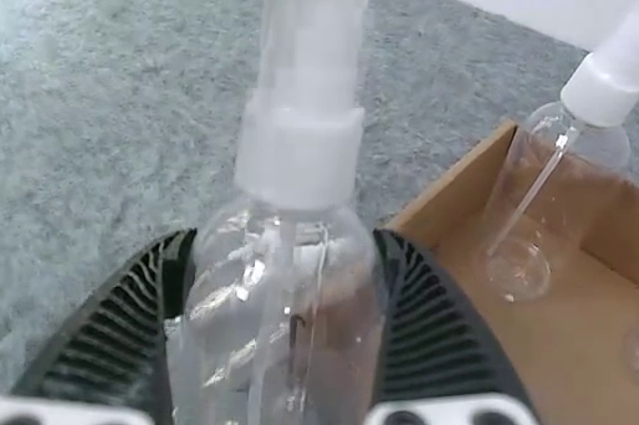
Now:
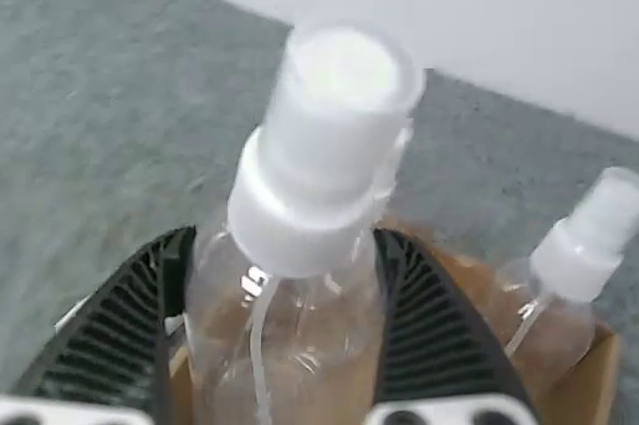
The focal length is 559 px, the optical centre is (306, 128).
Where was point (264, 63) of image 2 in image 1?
[439, 32]
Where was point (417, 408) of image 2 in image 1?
on the gripper
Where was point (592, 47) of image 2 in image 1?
out of view
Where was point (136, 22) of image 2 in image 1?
out of view
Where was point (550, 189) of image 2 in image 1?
out of view
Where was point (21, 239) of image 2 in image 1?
[209, 138]
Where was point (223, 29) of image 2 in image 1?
out of view
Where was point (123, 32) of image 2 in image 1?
out of view
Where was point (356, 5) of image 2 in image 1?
out of view
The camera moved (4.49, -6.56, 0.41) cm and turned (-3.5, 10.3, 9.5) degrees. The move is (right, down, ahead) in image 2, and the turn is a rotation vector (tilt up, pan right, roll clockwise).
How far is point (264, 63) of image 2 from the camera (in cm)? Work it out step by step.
In image 1: (439, 32)
Lens distortion: small
Corrected for the turn = (439, 32) rotated by (3.5, -10.3, -9.5) degrees = (317, -13)
Parallax in y = -13 - 63 = -76 px
Pixels from centre = -13 - 128 = -141 px
Depth = (focal length * move down - pixels from centre * move ahead) / parallax = (559 * (-6.56) - (-141) * 0.41) / (-76) = (-3667.04 - (-57.81)) / (-76) = -3609.23 / (-76) = 47.5 cm
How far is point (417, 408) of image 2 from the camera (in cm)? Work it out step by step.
In image 1: it moves with the camera, so can't triangulate
Estimated depth ≈ 7.7 cm
